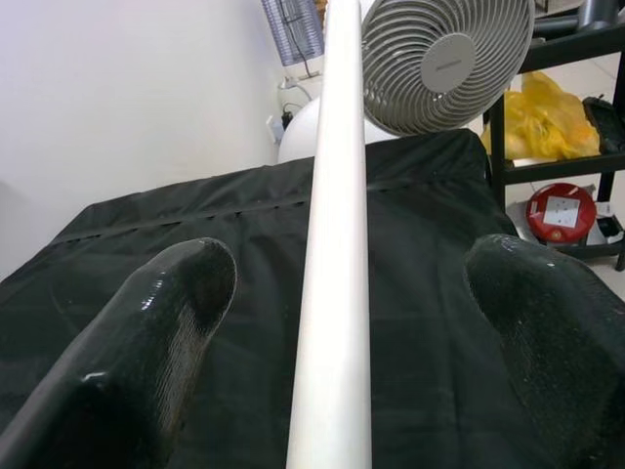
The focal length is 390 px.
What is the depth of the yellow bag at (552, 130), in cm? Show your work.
Actual size ≈ 19.2 cm
Endpoints: (552, 80), (552, 158)
Size in pixels = 158 - 80 = 78 px
Depth = focal length * actual size / size in pixels = 390 * 19.2 / 78 = 96.0 cm
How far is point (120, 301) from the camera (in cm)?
6.6
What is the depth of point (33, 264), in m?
0.51
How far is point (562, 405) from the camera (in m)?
0.07
